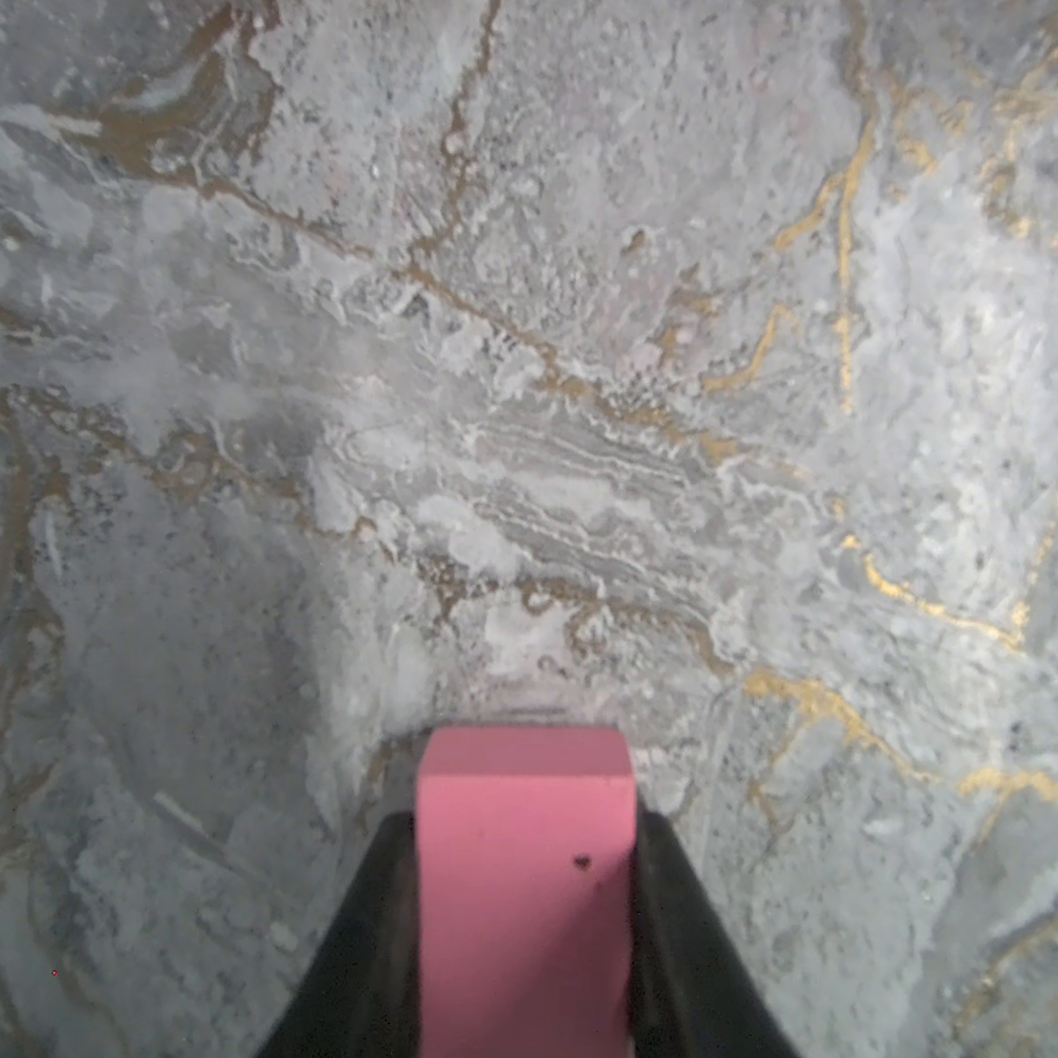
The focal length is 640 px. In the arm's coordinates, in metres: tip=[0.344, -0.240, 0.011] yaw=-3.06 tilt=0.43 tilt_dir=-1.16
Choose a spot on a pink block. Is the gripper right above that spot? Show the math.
Pink block: at (522, 891)
Spot straight below the gripper: (533, 853)
Gap right in the picture: about 0.001 m
Gap up in the picture: about 0.004 m
Picture right, in the arm's axes = (cos(yaw), sin(yaw)) = (cos(-3.06), sin(-3.06)) = (-0.997, -0.082)
Picture up, in the arm's axes = (-sin(yaw), cos(yaw)) = (0.082, -0.997)
Move = gap right * picture right + gap up * picture up = 0.001 * (-0.997, -0.082) + 0.004 * (0.082, -0.997) = (-0.001, -0.004) m
New position = tip + move = (0.344, -0.240) + (-0.001, -0.004) = (0.343, -0.244) m
Distance to move = sqrt((-0.001)^2 + (-0.004)^2) = 0.004 m
Lined up (within 0.02 m)? 0.004 < 0.02, so yes
